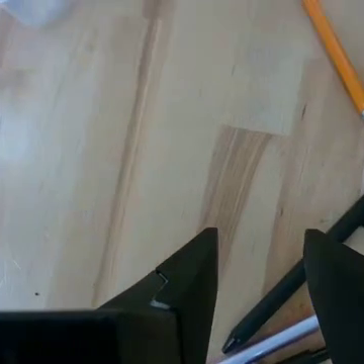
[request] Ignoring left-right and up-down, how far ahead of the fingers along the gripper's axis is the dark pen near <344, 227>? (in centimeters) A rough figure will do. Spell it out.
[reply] Six centimetres
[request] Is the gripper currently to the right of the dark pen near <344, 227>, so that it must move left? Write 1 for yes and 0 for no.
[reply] 0
